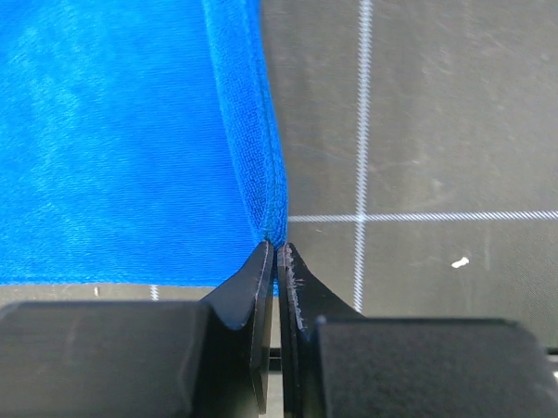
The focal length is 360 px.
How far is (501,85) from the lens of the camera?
0.154 metres

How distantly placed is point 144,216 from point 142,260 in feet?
0.075

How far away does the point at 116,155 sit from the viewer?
0.168 m

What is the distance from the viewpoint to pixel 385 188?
6.61 inches

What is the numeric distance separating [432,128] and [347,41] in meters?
0.053

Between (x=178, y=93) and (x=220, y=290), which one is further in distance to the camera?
(x=178, y=93)

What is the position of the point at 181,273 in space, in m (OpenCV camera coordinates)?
(-0.049, 0.032, 0.181)

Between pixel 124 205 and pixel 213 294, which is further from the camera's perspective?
pixel 124 205

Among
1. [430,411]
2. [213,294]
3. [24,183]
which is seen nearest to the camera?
[430,411]

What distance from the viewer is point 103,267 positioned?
182 mm

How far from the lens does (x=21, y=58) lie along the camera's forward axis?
0.162 m

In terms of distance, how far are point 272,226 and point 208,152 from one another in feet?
0.146

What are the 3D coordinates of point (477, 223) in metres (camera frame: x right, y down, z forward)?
(0.094, 0.007, 0.169)

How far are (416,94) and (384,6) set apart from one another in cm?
3.9

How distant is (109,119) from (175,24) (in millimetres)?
51

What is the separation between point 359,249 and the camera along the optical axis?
176 millimetres

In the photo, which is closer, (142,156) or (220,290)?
(220,290)

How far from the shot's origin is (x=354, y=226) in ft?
0.568

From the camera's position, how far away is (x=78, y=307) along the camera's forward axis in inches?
1.35

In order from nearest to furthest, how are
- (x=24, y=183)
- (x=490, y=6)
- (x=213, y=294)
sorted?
(x=213, y=294), (x=490, y=6), (x=24, y=183)

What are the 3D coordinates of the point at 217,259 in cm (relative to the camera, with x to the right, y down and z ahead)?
(-3.0, 2.4, 17.7)

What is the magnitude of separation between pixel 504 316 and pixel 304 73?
0.504ft

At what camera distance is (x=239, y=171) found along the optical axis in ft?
0.534
